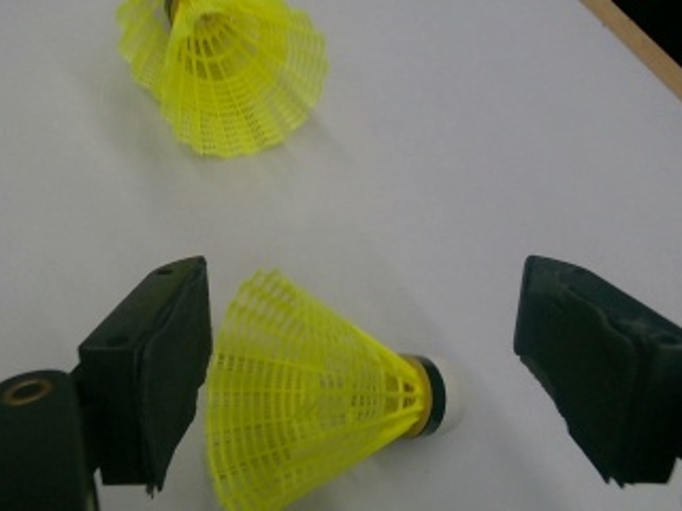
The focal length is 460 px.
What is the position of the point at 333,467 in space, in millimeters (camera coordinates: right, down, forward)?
(-2, 58, 127)

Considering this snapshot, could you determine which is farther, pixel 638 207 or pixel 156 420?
pixel 638 207

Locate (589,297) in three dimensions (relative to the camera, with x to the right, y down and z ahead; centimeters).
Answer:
(4.2, 0.7, 8.1)

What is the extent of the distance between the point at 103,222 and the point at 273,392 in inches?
3.36

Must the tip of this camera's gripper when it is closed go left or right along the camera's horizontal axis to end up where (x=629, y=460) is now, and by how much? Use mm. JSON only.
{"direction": "right", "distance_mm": 39}

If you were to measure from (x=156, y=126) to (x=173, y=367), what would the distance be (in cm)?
14.2

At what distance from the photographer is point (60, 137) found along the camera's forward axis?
171 millimetres

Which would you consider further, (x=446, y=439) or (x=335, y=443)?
(x=446, y=439)

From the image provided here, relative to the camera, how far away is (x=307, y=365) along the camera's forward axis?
5.95 inches

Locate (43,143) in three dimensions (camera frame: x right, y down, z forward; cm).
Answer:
(-11.1, -4.2, 16.8)

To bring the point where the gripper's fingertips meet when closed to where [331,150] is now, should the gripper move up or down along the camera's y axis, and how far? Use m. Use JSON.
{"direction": "up", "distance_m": 0.055}

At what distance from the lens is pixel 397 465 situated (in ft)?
0.52

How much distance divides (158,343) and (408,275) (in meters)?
0.14

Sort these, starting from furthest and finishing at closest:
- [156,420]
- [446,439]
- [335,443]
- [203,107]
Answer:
1. [203,107]
2. [446,439]
3. [335,443]
4. [156,420]

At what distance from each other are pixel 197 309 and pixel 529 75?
283mm

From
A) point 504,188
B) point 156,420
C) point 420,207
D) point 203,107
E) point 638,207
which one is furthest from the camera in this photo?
point 638,207

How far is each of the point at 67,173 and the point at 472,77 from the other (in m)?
0.22

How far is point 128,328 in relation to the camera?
68 millimetres

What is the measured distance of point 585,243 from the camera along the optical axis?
0.24m

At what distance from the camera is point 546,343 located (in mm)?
90

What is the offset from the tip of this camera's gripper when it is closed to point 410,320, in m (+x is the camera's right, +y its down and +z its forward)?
(0.023, 0.019, 0.072)

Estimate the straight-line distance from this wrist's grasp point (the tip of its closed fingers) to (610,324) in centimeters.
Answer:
5.4

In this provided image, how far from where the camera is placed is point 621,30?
399 millimetres

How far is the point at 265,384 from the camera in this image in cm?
14.9

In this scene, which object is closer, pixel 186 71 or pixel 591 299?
pixel 591 299

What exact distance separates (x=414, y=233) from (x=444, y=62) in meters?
0.13

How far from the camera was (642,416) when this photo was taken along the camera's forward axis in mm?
69
